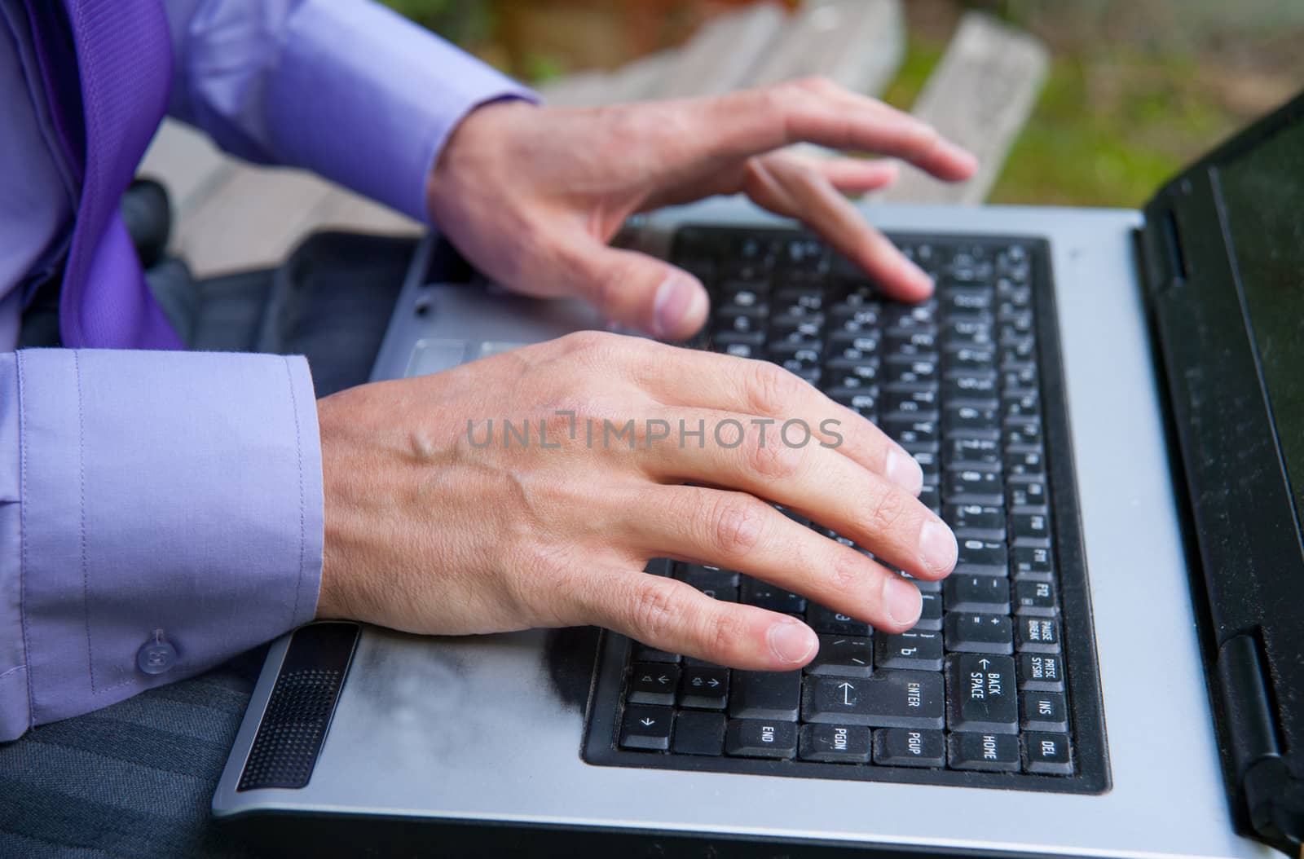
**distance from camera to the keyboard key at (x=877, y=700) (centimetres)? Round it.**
Its depth is about 51 centimetres.

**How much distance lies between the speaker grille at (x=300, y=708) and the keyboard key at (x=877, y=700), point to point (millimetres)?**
About 180 millimetres apart.

